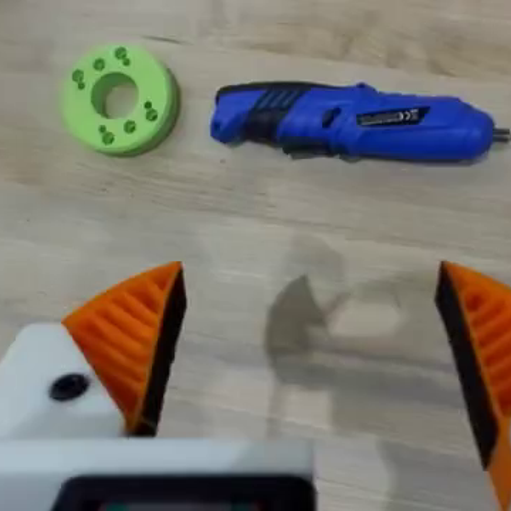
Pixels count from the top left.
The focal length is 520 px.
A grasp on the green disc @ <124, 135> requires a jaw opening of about 0.091m.
